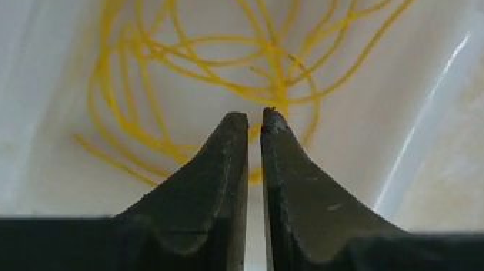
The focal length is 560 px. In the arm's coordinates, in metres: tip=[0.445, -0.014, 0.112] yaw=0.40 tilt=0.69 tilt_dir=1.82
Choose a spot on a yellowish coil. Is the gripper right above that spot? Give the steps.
Yellowish coil: pixel (130, 36)
Going straight down, the gripper lands at: (231, 62)
Offset right in the picture ≈ -0.041 m
Offset up in the picture ≈ 0.012 m
Picture right, in the arm's axes = (cos(yaw), sin(yaw)) = (cos(0.40), sin(0.40)) = (0.921, 0.389)
Picture up, in the arm's axes = (-sin(yaw), cos(yaw)) = (-0.389, 0.921)
Move = offset right × picture right + offset up × picture up = -0.041 × (0.921, 0.389) + 0.012 × (-0.389, 0.921) = (-0.042, -0.005) m
New position = tip + move = (0.445, -0.014) + (-0.042, -0.005) = (0.403, -0.019) m
Distance to move = √((-0.042)² + (-0.005)²) = 0.042 m
Lined up (within 0.02 m)? 0.042 ≥ 0.02, so no
